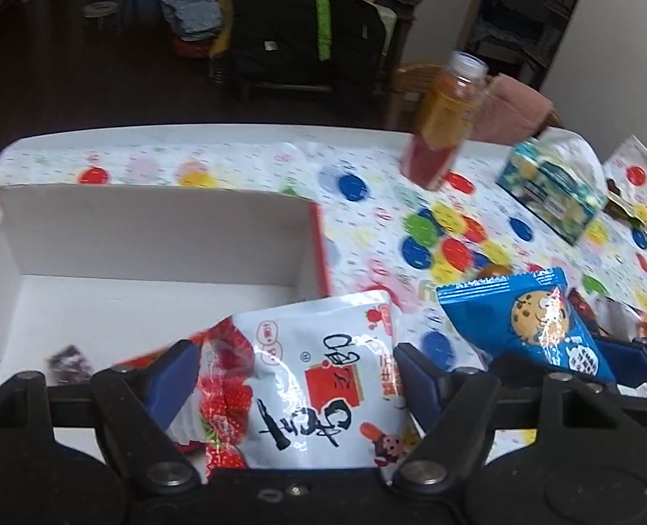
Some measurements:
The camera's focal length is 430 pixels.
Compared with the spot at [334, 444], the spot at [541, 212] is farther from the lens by 0.458 m.
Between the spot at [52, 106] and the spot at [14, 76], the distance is 0.588 m.
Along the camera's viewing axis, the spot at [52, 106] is 1.710 m out.
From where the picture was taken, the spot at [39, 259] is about 0.332 m away.
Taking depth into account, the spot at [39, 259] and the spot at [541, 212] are 0.627 m apart.
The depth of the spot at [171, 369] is 0.112 m.
